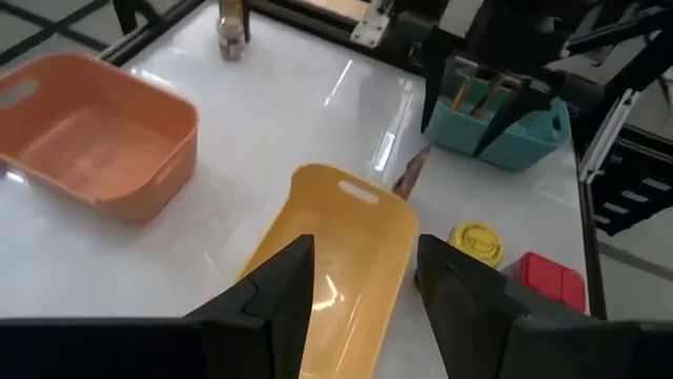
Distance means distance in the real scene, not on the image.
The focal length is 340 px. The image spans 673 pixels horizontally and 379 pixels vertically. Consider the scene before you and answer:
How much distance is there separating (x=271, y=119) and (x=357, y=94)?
0.155 m

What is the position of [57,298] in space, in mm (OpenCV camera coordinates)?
(-271, 102, 324)

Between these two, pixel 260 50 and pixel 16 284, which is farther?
pixel 260 50

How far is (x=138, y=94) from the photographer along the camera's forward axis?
1.307 ft

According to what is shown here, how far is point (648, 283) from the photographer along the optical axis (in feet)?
4.998

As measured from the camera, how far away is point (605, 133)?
54.7 cm

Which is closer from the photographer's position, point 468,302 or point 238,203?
point 468,302

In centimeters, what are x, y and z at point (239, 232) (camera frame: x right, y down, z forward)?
(-11.6, 4.6, 39.6)

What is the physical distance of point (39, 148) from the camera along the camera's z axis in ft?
1.307

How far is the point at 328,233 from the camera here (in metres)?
0.411

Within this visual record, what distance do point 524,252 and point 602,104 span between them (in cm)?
31.4

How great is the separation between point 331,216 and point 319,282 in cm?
8.1

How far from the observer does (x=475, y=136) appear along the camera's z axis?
48.3cm

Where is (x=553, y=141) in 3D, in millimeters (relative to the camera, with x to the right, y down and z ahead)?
(321, -76, 505)

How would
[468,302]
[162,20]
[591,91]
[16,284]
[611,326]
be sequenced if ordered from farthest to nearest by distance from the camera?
1. [162,20]
2. [16,284]
3. [591,91]
4. [468,302]
5. [611,326]

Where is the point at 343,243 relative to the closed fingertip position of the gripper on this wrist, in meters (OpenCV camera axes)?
(-0.005, 0.042, 0.298)

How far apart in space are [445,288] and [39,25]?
2398 mm

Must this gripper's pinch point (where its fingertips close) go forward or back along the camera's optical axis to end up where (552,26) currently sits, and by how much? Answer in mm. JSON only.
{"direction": "forward", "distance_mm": 120}

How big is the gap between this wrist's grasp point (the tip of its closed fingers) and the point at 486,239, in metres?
0.249

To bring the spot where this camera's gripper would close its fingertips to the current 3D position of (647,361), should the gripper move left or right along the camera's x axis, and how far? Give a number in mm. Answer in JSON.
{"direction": "right", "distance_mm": 23}

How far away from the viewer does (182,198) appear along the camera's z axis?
40.6 centimetres

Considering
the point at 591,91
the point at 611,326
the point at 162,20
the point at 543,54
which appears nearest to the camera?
the point at 611,326

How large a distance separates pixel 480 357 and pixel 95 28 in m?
2.320

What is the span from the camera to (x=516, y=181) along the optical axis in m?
0.526

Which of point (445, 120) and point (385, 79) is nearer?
point (445, 120)

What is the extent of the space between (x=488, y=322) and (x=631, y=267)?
2018 mm

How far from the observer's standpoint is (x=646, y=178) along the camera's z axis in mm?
623
